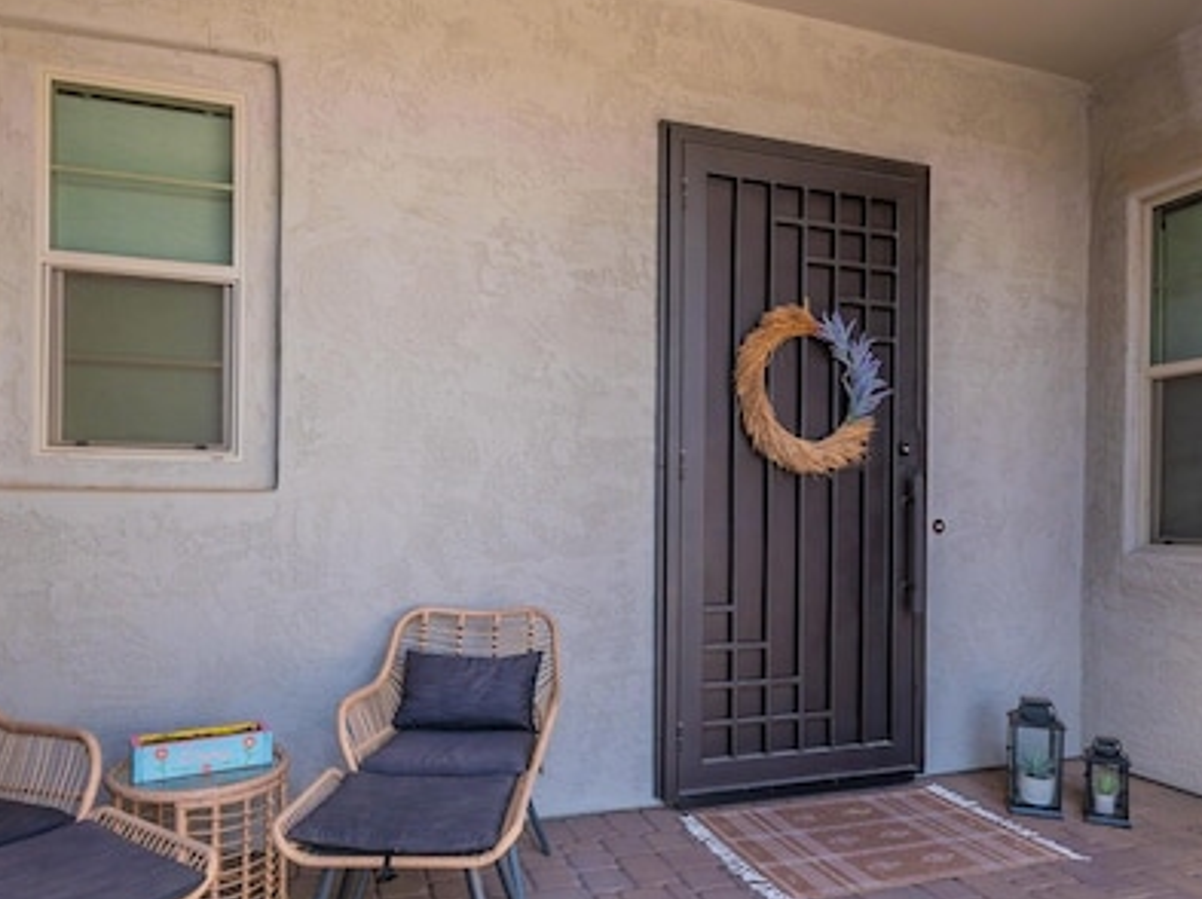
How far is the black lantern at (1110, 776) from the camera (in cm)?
333.2
